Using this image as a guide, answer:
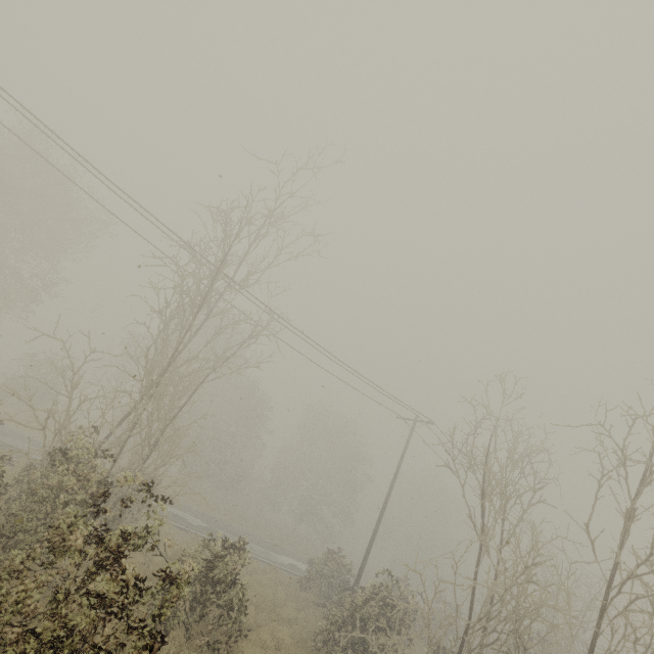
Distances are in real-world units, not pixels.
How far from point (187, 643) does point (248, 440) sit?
3010 centimetres

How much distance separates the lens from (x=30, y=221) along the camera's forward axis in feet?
77.0

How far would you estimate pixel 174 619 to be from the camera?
905 centimetres

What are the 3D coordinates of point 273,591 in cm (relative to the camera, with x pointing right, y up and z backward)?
(-280, -1381, -1709)

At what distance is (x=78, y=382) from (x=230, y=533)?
57.8 feet

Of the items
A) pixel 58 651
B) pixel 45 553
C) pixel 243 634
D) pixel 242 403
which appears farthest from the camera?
pixel 242 403

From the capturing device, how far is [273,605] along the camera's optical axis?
49.6 ft

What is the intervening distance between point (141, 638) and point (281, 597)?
52.9ft

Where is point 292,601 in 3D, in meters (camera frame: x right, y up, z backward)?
(-1.74, -13.94, -16.61)

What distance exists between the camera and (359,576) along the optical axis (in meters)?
17.6

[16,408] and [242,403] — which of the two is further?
[242,403]

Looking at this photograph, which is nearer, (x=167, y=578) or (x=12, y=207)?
(x=167, y=578)

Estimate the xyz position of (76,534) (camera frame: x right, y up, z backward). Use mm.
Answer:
(-3860, -3200, -5031)

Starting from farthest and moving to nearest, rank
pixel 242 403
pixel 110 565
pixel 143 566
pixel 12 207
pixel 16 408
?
pixel 242 403 → pixel 16 408 → pixel 12 207 → pixel 143 566 → pixel 110 565

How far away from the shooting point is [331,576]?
63.6 ft

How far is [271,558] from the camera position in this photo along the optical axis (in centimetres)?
2370

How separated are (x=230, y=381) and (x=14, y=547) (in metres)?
27.9

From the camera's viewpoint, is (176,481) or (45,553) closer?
(45,553)

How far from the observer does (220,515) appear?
100ft
